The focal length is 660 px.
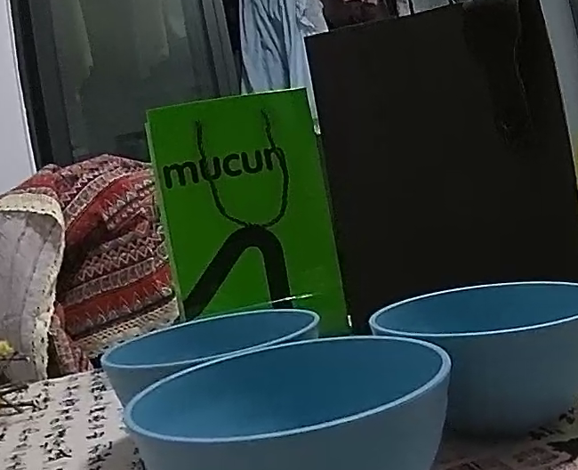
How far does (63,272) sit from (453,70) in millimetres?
852

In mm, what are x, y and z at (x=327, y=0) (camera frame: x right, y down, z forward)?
(184, -1108, 2971)

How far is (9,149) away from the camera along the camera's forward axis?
6.590 ft

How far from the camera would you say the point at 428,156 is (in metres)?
0.680

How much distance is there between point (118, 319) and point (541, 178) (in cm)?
85.6

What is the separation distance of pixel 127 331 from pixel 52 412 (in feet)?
2.058

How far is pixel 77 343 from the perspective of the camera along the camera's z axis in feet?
4.016

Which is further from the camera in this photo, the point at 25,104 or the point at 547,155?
the point at 25,104

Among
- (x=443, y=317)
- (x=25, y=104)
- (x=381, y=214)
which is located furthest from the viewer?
(x=25, y=104)

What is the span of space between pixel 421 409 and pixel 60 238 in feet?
3.340

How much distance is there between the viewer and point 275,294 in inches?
28.52

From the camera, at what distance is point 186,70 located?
229.8 cm

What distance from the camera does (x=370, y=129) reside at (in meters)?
0.704

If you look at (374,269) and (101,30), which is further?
(101,30)

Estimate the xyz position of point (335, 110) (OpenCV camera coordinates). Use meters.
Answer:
(0.051, -0.137, 0.720)

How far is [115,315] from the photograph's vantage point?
122.4 centimetres

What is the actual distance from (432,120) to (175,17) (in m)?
1.830

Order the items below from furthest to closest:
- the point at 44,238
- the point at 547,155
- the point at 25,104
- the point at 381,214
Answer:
the point at 25,104 > the point at 44,238 > the point at 381,214 > the point at 547,155

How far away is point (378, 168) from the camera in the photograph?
703mm

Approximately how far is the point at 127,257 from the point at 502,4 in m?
0.870

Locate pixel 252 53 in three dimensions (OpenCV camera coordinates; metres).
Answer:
(-0.159, -0.828, 2.931)

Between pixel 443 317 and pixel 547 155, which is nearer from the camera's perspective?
pixel 443 317

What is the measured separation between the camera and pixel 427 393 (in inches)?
10.06
